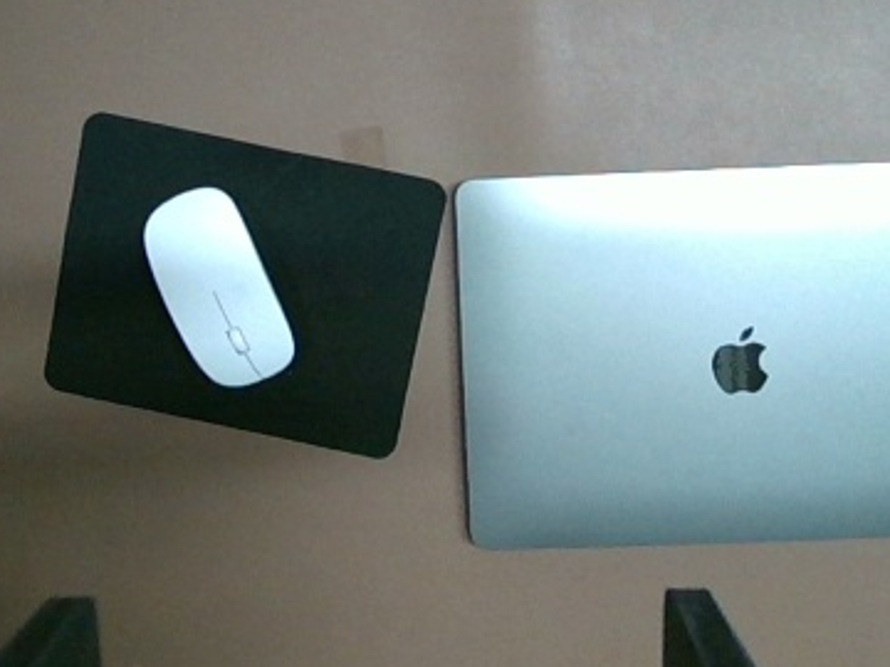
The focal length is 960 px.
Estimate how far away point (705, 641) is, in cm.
12.9
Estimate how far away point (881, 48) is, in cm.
51.2
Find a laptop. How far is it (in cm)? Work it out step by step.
Location: (733, 354)
Edge pixels: (734, 170), (748, 538)
Size in the image = √((748 − 734)² + (538 − 170)²) = 368 px
True size ≈ 20.6 cm
Depth = focal length × true size ÷ size in the image = 960 × 20.6 ÷ 368 = 53.7 cm
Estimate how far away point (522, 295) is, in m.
0.53
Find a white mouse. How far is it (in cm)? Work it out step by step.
Location: (211, 280)
Edge pixels: (176, 196), (255, 382)
Size in the image = √((255 − 176)² + (382 − 196)²) = 202 px
True size ≈ 11.0 cm
Depth = focal length × true size ÷ size in the image = 960 × 11.0 ÷ 202 = 52.3 cm
